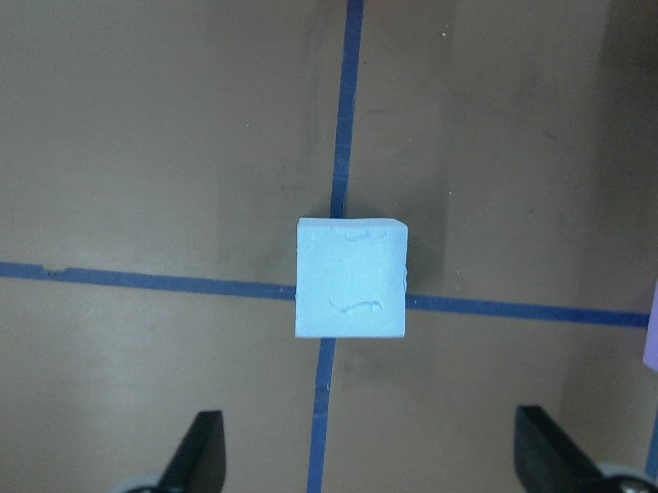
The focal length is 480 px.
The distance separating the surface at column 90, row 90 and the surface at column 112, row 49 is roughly 0.03 meters.
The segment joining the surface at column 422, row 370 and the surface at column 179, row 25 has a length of 0.27 meters.
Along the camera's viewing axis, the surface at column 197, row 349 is 0.32 meters out.
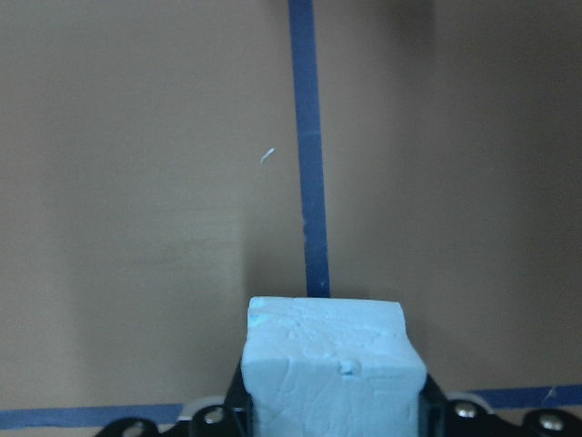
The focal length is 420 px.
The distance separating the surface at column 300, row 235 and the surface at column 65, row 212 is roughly 0.10 meters.
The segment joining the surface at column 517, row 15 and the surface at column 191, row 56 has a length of 0.13 meters.
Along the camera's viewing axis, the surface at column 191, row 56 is 0.17 meters out.
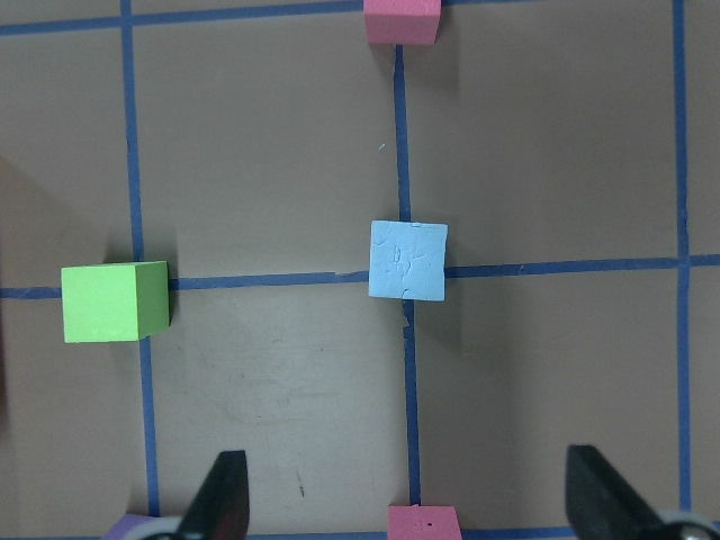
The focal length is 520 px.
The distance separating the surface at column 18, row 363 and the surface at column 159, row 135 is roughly 0.25 meters.
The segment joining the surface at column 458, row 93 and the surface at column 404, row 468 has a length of 0.34 meters.
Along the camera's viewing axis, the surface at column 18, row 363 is 0.48 meters out.
